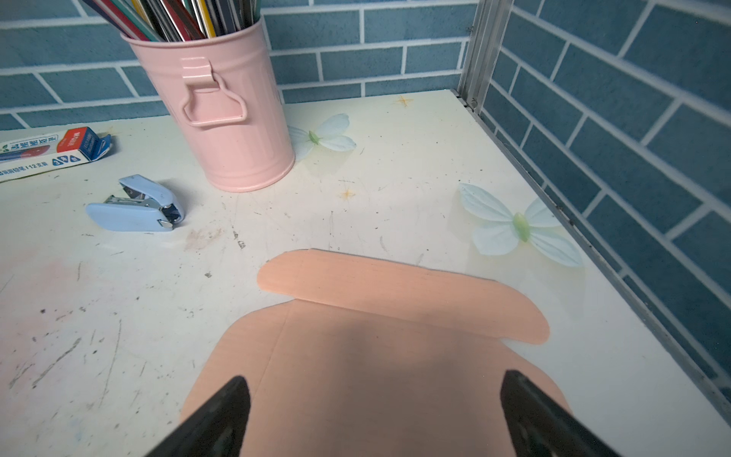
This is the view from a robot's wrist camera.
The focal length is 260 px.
Which side of the fingers is the blue stapler @ 134,205 on, and how far over? -> 18.8 cm left
The peach blank @ 376,349: how far in front of the fingers, along the direction the hand points? -> 5.7 cm
If I want the jaws centered on the blue stapler @ 134,205 vertically in the wrist view, how far up or down do I go? -> 1.7 cm up
What's the remaining forward stroke to the blue stapler @ 134,205? -> 13.6 cm
